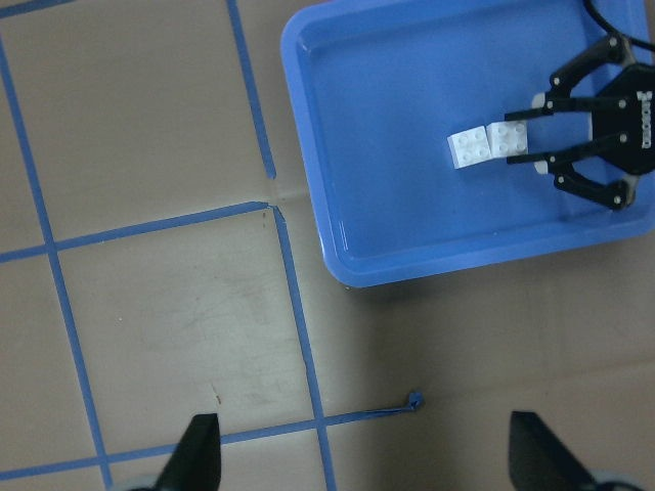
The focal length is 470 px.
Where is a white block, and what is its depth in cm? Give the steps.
Pixel: (469, 145)
Edges: (451, 152), (487, 142)
Size in pixels = sqrt((487 - 451)^2 + (152 - 142)^2) = 37 px
Physical size: about 3.5 cm
Distance = focal length * physical size / size in pixels = 470 * 3.5 / 37 = 44.5 cm
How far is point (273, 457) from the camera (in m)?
0.508
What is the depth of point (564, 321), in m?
0.486
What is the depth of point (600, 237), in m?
0.444
